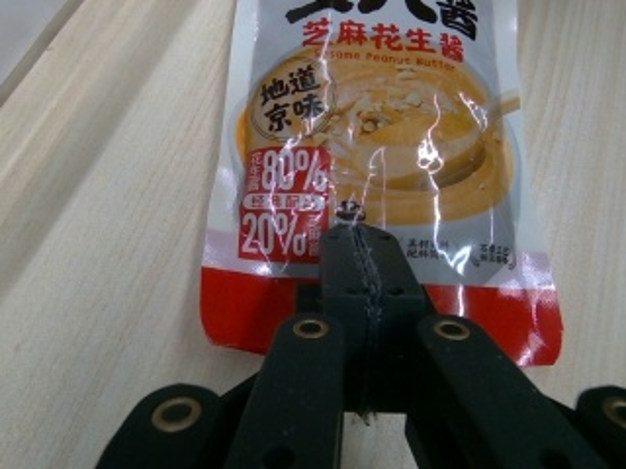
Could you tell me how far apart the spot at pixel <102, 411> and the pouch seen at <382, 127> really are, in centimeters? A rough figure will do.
10 centimeters
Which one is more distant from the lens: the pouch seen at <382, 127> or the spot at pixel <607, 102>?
the spot at pixel <607, 102>
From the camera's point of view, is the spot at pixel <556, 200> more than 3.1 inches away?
yes
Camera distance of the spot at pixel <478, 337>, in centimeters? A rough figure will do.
7 centimeters
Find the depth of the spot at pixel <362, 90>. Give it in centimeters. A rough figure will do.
11 centimeters
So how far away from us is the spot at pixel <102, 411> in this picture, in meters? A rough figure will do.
0.10 meters
